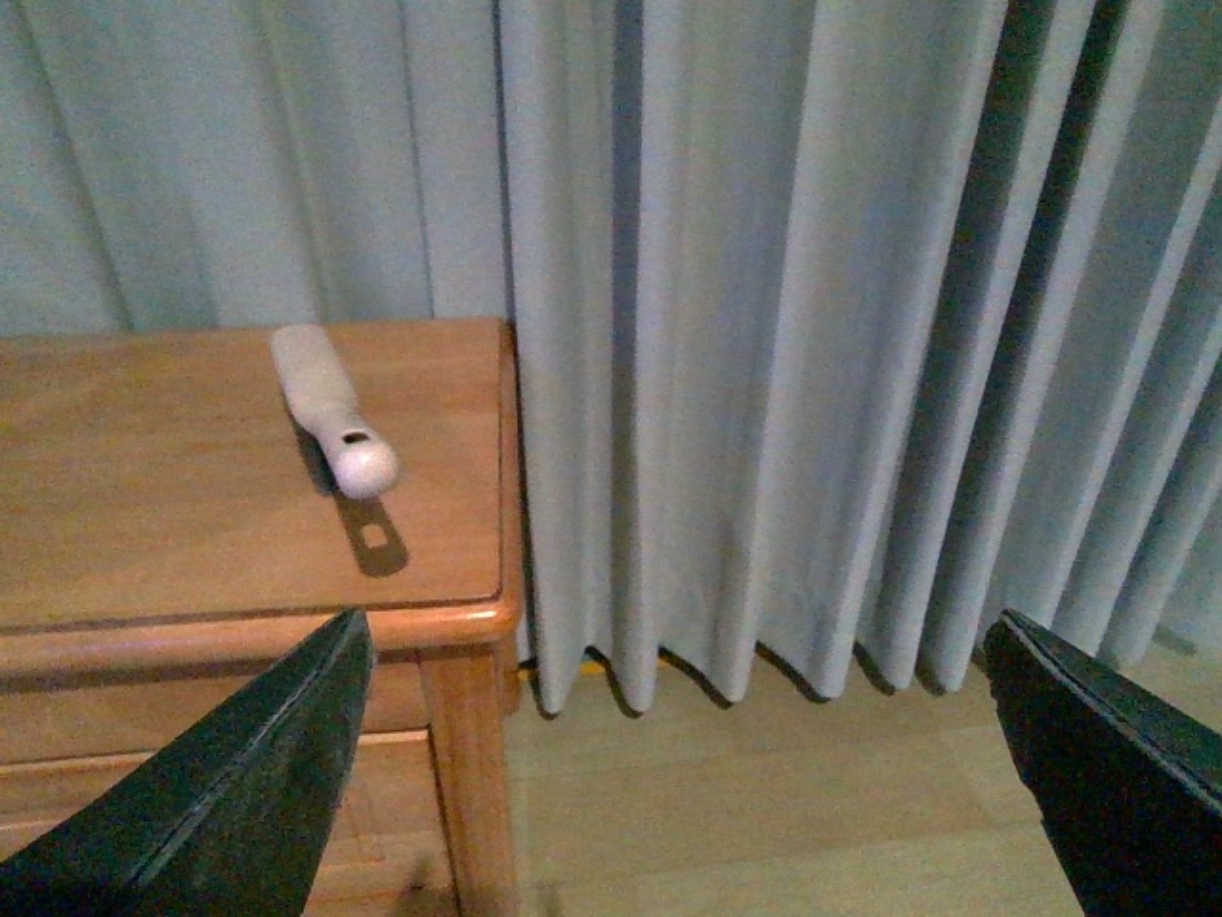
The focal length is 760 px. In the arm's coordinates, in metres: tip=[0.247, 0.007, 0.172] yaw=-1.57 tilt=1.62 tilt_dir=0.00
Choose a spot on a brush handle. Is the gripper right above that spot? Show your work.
Brush handle: pixel (319, 392)
Spot straight below the gripper: below the picture
Error right in the picture ~ -0.186 m
Error up in the picture ~ 0.346 m
Picture right, in the arm's axes = (cos(yaw), sin(yaw)) = (cos(-1.57), sin(-1.57)) = (0.001, -1.000)
Picture up, in the arm's axes = (-sin(yaw), cos(yaw)) = (1.000, 0.001)
Move = error right * picture right + error up * picture up = -0.186 * (0.001, -1.000) + 0.346 * (1.000, 0.001) = (0.346, 0.186) m
Goal = tip + move = (0.247, 0.007) + (0.346, 0.186) = (0.593, 0.193) m
Distance to move = sqrt(0.346**2 + 0.186**2) = 0.393 m
Lined up (within 0.02 m)? 0.393 >= 0.02, so no
